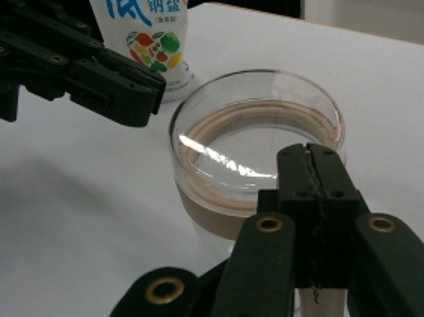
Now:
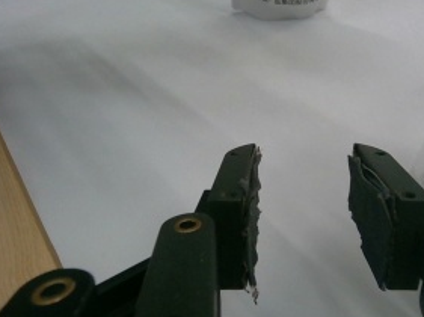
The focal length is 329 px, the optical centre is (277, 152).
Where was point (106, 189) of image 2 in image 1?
[6, 271]
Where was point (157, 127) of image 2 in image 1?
[51, 214]
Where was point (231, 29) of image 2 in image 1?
hidden
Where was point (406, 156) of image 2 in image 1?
hidden
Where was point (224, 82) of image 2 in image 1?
[108, 166]
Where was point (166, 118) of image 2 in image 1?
[59, 205]
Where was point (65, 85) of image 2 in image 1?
out of view
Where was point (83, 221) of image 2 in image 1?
out of view
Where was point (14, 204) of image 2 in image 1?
out of view
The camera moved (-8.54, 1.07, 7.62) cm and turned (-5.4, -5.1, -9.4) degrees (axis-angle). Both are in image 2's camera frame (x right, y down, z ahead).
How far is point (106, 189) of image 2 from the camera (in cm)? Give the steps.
In image 1: (6, 271)
Lens distortion: small
Corrected for the turn = (6, 271) rotated by (5.4, 5.1, 9.4) degrees = (45, 191)
Disparity in x = 45 - 106 = -61 px
Pixels from centre = 45 - 277 = -232 px
Depth = (focal length * move right - pixels from centre * move ahead) / disparity = (329 * (-8.54) - (-232) * 7.62) / (-61) = (-2809.66 - (-1767.84)) / (-61) = -1041.82 / (-61) = 17.1 cm
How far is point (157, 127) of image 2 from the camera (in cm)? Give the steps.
In image 1: (51, 214)
Lens distortion: small
Corrected for the turn = (51, 214) rotated by (5.4, 5.1, 9.4) degrees = (89, 147)
Disparity in x = 89 - 157 = -68 px
Pixels from centre = 89 - 277 = -188 px
Depth = (focal length * move right - pixels from centre * move ahead) / disparity = (329 * (-8.54) - (-188) * 7.62) / (-68) = (-2809.66 - (-1432.56)) / (-68) = -1377.1 / (-68) = 20.3 cm
